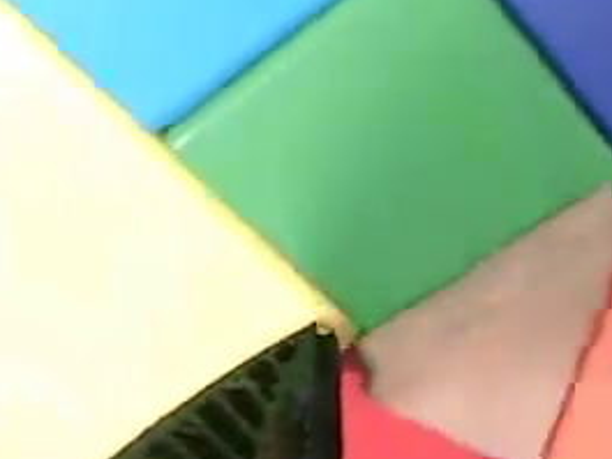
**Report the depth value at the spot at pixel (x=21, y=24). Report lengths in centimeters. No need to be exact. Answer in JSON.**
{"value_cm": 11}

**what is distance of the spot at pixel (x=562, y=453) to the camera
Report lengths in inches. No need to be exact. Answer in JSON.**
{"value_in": 5}

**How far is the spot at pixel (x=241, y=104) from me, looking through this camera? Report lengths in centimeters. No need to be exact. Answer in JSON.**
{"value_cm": 11}

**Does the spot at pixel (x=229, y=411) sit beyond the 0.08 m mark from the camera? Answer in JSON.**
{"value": true}

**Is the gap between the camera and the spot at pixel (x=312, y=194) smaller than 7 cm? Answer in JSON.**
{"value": false}

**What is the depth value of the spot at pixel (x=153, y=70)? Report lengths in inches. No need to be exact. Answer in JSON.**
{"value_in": 4}

